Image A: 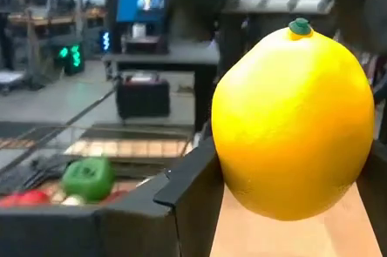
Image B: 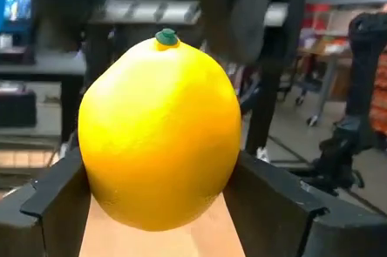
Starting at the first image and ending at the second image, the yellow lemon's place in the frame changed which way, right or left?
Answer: left
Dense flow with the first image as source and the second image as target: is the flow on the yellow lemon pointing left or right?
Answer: left
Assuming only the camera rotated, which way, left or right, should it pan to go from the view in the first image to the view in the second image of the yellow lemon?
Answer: right
